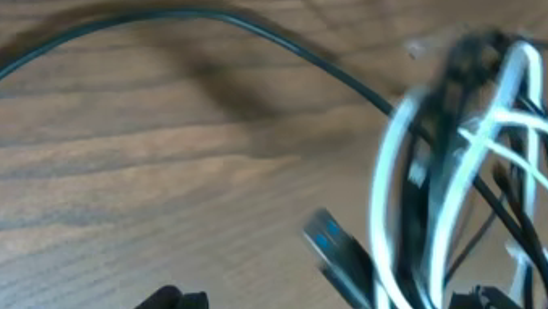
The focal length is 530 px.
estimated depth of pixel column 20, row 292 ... 0.204 meters
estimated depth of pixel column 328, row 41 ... 0.288 meters
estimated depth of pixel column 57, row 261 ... 0.211 meters
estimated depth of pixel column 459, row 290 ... 0.360 meters
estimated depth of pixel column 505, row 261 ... 0.393 meters
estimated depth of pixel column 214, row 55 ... 0.248 meters
